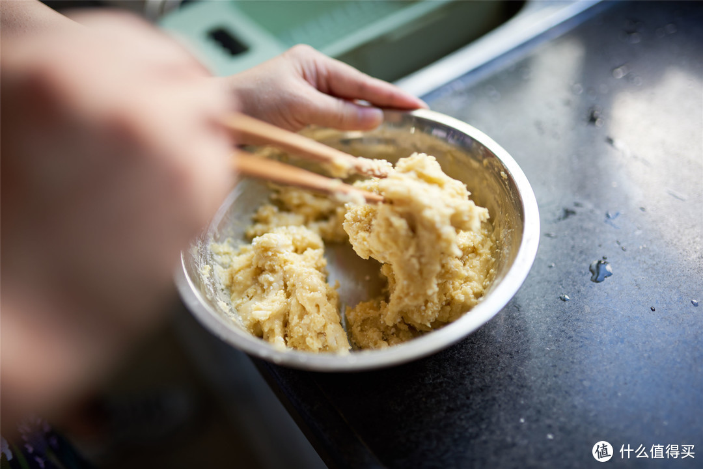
Q1. What's the overall length of the sticky dough?
[a] 15.6 centimeters [b] 8.5 centimeters
A1. [a]

Q2. For a two-finger grasp, how wide is the pair of wooden chopsticks in centimetres?
A2. 2.7 centimeters

